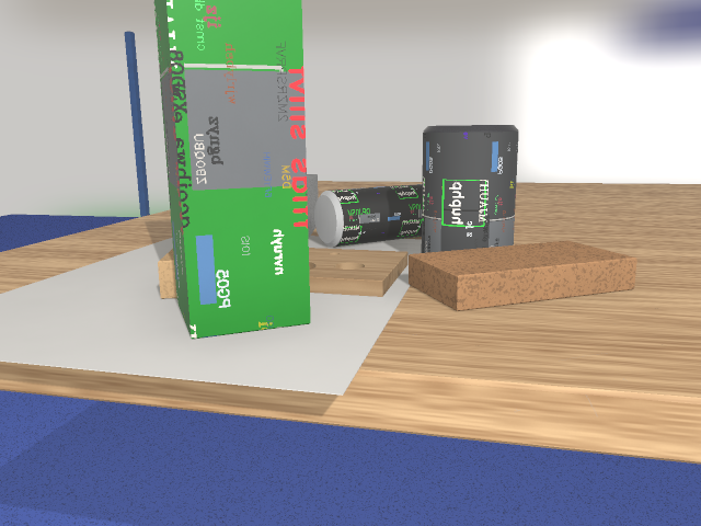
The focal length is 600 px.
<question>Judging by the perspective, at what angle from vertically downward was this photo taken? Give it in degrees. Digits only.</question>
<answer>77</answer>
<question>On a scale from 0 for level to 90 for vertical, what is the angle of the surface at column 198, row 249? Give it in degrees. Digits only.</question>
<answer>90</answer>
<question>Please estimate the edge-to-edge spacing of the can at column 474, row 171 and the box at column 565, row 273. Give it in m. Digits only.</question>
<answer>0.014</answer>
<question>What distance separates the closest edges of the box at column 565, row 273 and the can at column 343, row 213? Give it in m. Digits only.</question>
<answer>0.131</answer>
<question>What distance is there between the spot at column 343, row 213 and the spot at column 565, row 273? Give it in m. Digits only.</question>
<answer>0.218</answer>
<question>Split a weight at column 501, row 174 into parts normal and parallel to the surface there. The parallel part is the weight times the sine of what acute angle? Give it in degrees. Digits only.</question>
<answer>90</answer>
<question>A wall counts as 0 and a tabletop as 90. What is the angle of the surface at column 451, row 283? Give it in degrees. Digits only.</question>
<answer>0</answer>
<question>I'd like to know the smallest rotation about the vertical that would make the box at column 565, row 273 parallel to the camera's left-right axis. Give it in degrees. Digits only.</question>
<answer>19</answer>
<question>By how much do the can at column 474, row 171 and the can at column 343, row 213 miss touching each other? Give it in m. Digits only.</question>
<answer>0.056</answer>
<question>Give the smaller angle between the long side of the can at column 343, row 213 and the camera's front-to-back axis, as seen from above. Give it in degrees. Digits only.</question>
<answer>60</answer>
